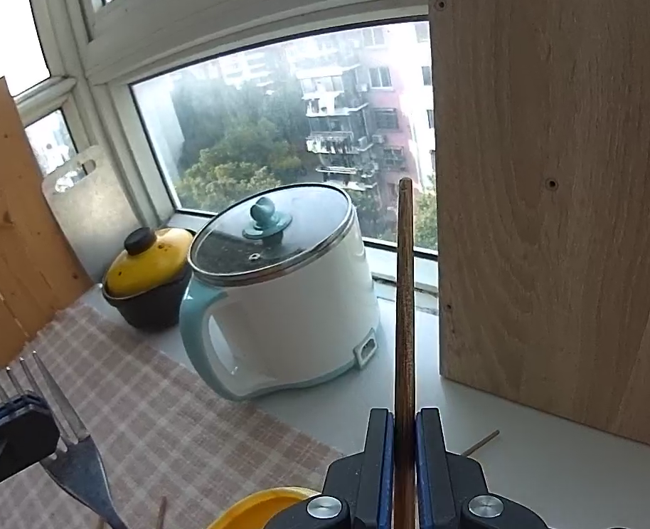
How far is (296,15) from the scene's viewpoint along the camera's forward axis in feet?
1.294

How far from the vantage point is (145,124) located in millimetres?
768

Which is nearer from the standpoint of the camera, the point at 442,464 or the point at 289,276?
the point at 442,464

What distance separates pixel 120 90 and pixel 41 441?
768mm

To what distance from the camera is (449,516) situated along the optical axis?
0.228ft

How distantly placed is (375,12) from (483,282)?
259 mm

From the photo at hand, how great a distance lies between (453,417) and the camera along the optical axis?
0.363 meters

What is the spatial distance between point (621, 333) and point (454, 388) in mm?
173

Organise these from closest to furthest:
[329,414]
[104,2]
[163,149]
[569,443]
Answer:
[569,443] → [329,414] → [104,2] → [163,149]

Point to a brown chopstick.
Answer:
(404, 298)

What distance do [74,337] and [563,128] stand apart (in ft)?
2.392

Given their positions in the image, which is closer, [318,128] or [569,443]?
[569,443]

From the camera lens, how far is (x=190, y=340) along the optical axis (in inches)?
14.67

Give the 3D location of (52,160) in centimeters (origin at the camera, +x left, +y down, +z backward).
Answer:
(53.7, -20.9, -71.4)

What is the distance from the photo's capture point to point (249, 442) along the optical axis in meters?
0.397

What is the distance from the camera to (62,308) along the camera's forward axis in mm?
732

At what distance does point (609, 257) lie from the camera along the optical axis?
247 mm

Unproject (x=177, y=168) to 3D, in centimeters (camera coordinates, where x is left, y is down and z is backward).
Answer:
(28.7, -18.5, -79.5)

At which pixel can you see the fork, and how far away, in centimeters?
(82, 462), 12.1 centimeters
